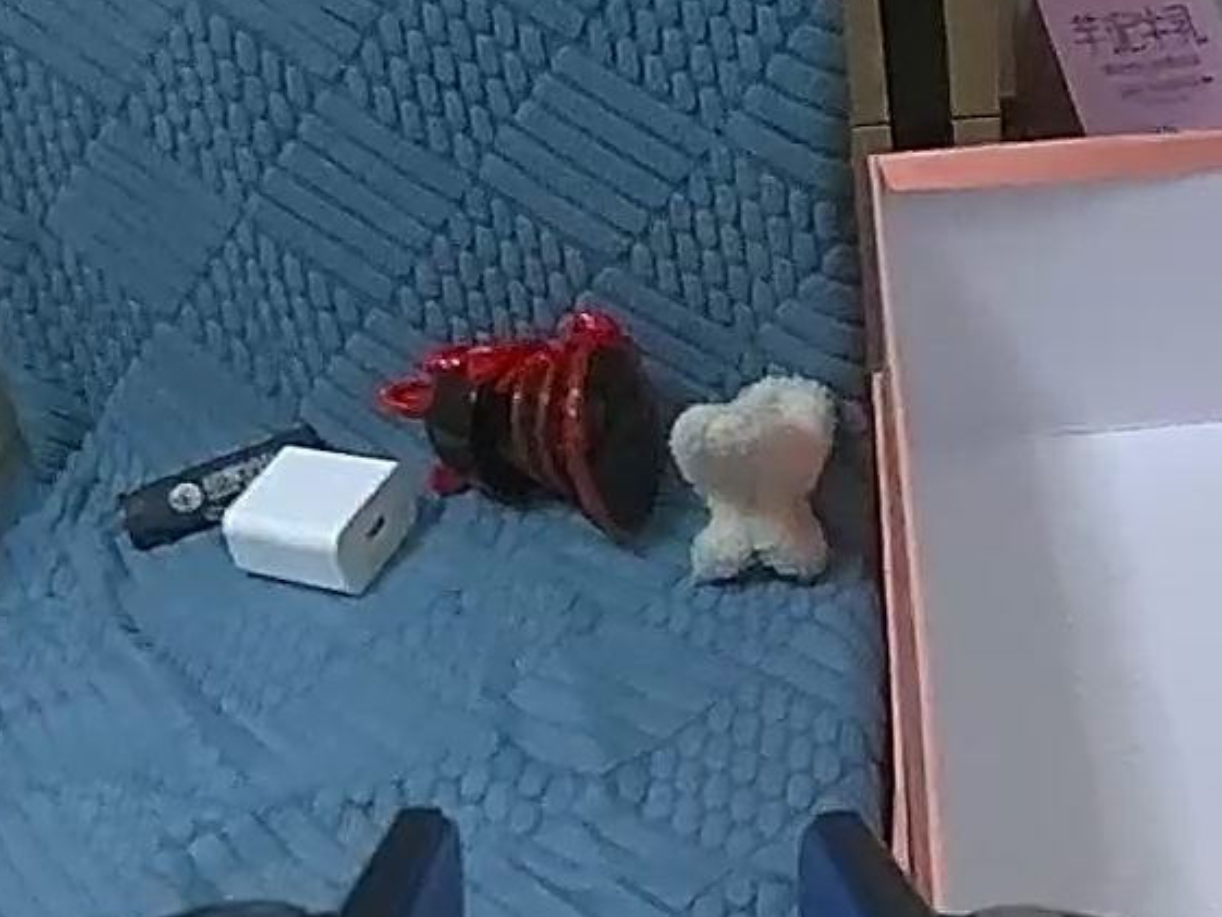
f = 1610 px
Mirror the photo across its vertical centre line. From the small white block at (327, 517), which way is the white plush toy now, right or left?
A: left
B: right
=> A
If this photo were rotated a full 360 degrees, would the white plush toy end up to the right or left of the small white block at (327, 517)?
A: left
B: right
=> B
